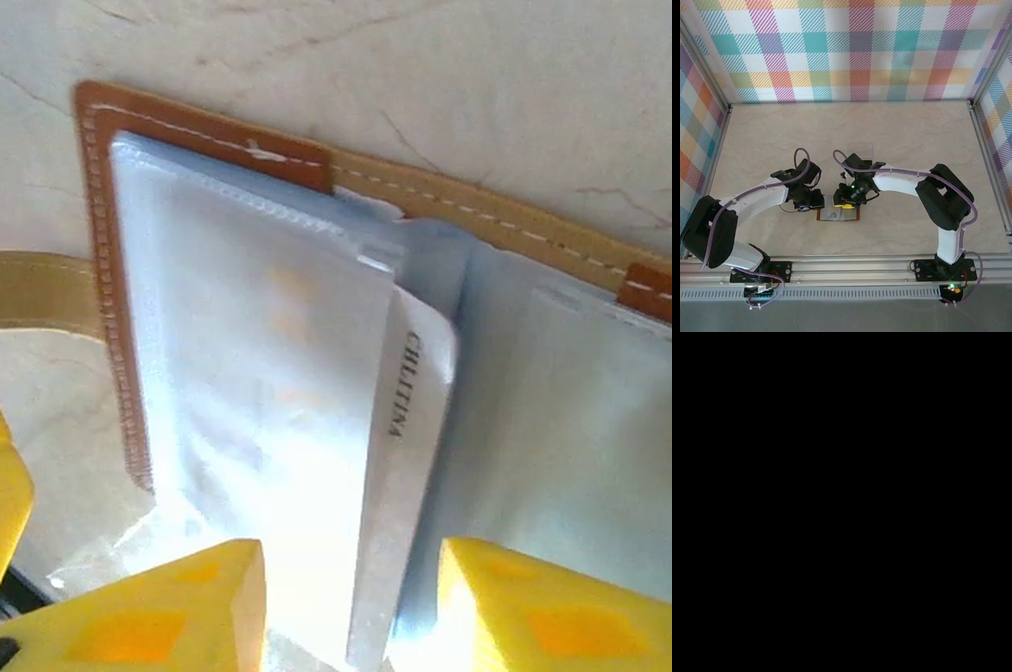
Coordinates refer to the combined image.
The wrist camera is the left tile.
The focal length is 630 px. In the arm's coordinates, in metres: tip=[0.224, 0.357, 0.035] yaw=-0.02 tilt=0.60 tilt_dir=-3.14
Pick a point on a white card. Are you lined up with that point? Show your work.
White card: at (415, 404)
Spot straight below the gripper: (390, 522)
Gap right in the picture ≈ 0.004 m
Gap up in the picture ≈ 0.024 m
Picture right, in the arm's axes = (cos(yaw), sin(yaw)) = (cos(-0.02), sin(-0.02)) = (1.000, -0.020)
Picture up, in the arm's axes = (-sin(yaw), cos(yaw)) = (0.020, 1.000)
Move = gap right · picture right + gap up · picture up = 0.004 · (1.000, -0.020) + 0.024 · (0.020, 1.000) = (0.004, 0.024) m
Target = tip + move = (0.224, 0.357) + (0.004, 0.024) = (0.228, 0.381) m
Distance to move = √(0.004² + 0.024²) = 0.024 m
Lined up (within 0.02 m)? 0.024 ≥ 0.02, so no
